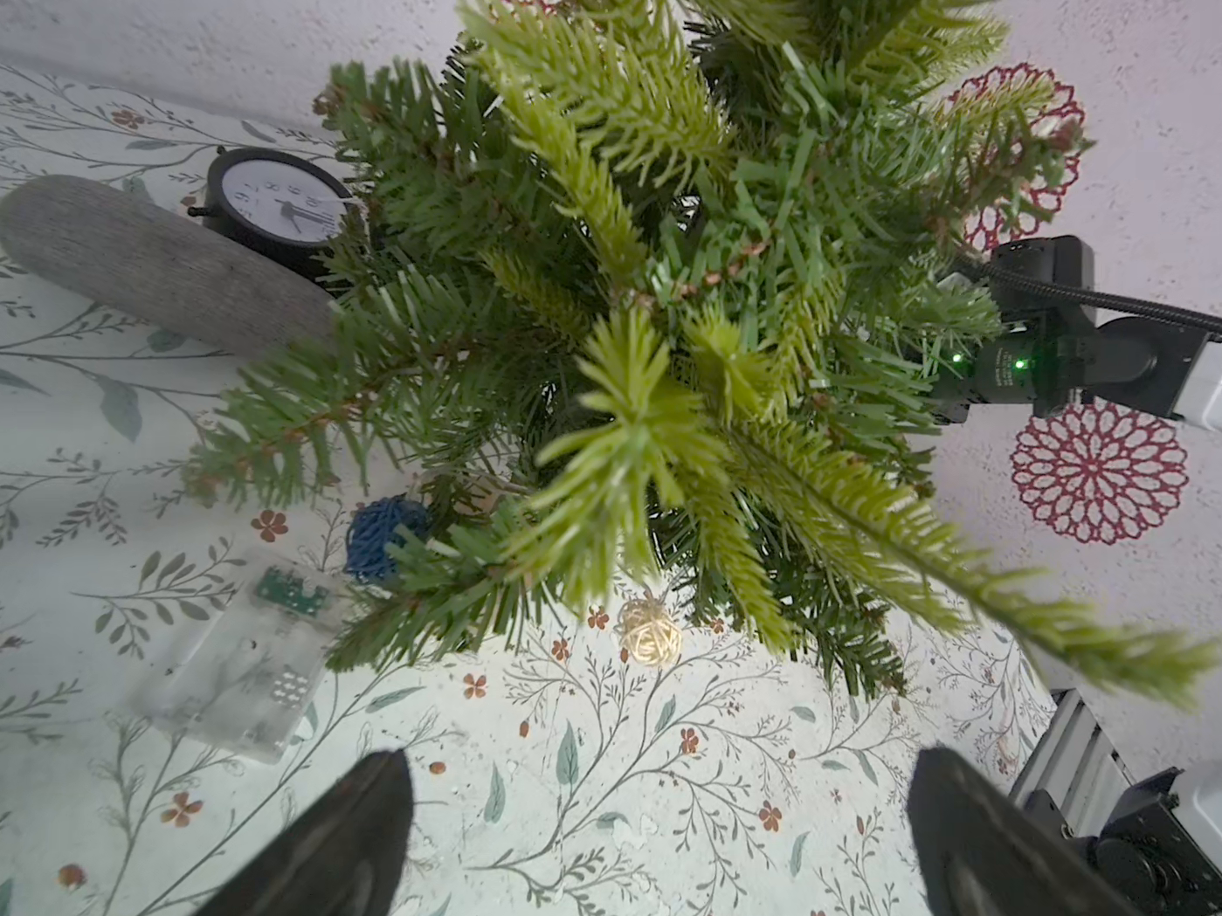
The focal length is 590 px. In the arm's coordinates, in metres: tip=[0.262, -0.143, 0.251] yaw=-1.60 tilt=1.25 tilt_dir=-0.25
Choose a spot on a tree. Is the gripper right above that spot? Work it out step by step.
Tree: at (597, 130)
Spot straight below the gripper: (361, 913)
Offset right in the image ~ -0.044 m (measured parallel to the ground, though from here the point appears right of the landing spot)
Offset up in the image ~ 0.090 m
Image right, in the arm's axes = (cos(yaw), sin(yaw)) = (cos(-1.60), sin(-1.60)) = (-0.029, -1.000)
Image up, in the arm's axes = (-sin(yaw), cos(yaw)) = (1.000, -0.029)
Move = offset right * image right + offset up * image up = -0.044 * (-0.029, -1.000) + 0.090 * (1.000, -0.029) = (0.091, 0.041) m
Target = tip + move = (0.262, -0.143) + (0.091, 0.041) = (0.353, -0.102) m
Length of the move = sqrt(0.091**2 + 0.041**2) = 0.100 m
Lined up (within 0.02 m)? 0.100 >= 0.02, so no
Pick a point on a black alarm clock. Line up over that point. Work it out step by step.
Black alarm clock: at (276, 203)
Spot straight below the gripper: (361, 913)
Offset right in the image ~ -0.169 m
Offset up in the image ~ 0.339 m
Image right, in the arm's axes = (cos(yaw), sin(yaw)) = (cos(-1.60), sin(-1.60)) = (-0.029, -1.000)
Image up, in the arm's axes = (-sin(yaw), cos(yaw)) = (1.000, -0.029)
Move = offset right * image right + offset up * image up = -0.169 * (-0.029, -1.000) + 0.339 * (1.000, -0.029) = (0.344, 0.159) m
Target = tip + move = (0.262, -0.143) + (0.344, 0.159) = (0.606, 0.016) m
Length of the move = sqrt(0.344**2 + 0.159**2) = 0.379 m
Already lined up (within 0.02 m)? 0.379 >= 0.02, so no
